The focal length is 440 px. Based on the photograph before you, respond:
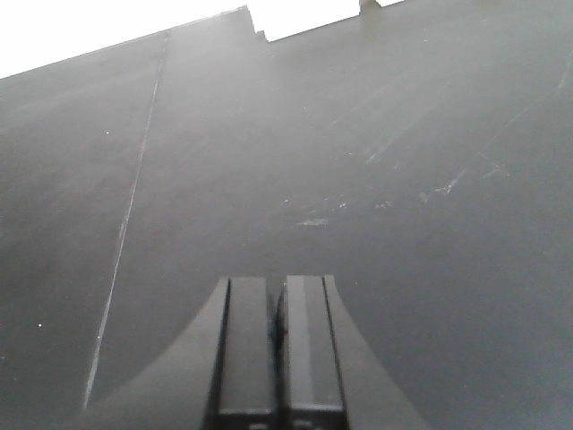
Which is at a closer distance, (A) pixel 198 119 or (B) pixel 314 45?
(A) pixel 198 119

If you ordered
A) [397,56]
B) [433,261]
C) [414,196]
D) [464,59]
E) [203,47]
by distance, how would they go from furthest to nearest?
[203,47]
[397,56]
[464,59]
[414,196]
[433,261]

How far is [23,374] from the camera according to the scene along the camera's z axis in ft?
0.88

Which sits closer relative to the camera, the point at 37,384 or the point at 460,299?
the point at 460,299

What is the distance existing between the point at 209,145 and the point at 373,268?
8.90 inches

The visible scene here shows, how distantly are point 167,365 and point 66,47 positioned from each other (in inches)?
32.65

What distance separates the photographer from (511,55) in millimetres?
419

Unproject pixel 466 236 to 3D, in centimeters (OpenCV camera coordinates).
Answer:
(11.4, 2.4, 26.6)

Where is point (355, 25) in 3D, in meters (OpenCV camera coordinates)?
(0.104, -0.220, 0.573)

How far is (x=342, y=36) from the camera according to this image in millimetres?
557

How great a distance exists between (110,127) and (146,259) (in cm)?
25.1

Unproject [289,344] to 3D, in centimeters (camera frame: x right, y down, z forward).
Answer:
(0.3, 3.0, 8.9)

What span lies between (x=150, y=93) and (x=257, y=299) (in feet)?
1.69

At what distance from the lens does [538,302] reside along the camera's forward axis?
0.730 ft

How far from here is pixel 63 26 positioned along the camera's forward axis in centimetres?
75.2

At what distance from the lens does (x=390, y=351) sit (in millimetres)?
222

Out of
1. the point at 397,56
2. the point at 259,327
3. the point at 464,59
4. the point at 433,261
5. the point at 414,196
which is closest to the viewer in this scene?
the point at 259,327

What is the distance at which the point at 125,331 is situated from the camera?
0.28 meters

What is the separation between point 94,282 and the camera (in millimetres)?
318

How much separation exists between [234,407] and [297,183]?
0.916 ft

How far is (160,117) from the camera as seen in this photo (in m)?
0.51

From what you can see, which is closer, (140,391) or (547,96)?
(140,391)

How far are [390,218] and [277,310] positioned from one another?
0.667ft
